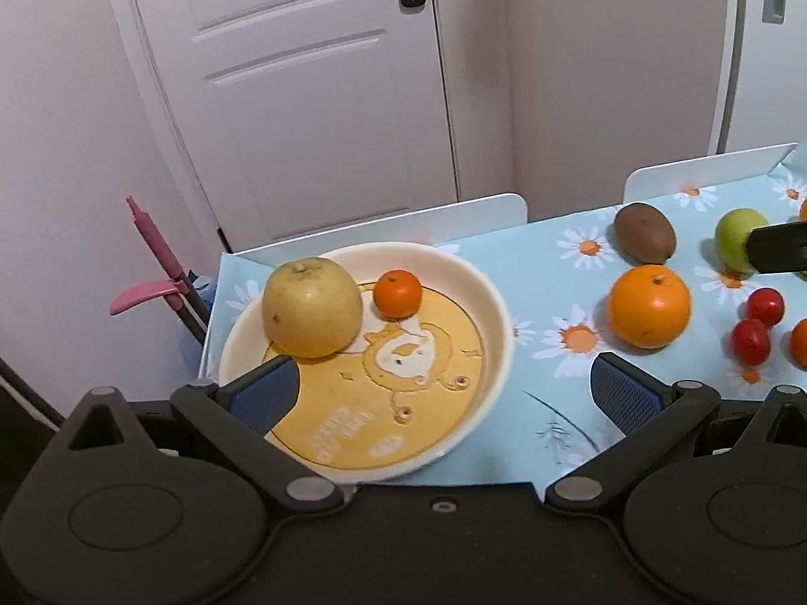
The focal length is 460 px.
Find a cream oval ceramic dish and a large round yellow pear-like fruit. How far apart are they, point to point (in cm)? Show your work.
Cream oval ceramic dish: at (391, 403), depth ≈ 28.4 cm
Large round yellow pear-like fruit: at (310, 299), depth ≈ 28.7 cm
Gap across the image ≈ 8.6 cm
Depth gap = 28.7 - 28.4 = 0.3 cm
Total distance = √(gap across the image² + depth gap²) = √(8.6² + 0.3²) = 8.6 cm
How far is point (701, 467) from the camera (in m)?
0.061
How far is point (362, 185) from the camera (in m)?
1.332
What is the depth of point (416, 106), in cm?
121.2
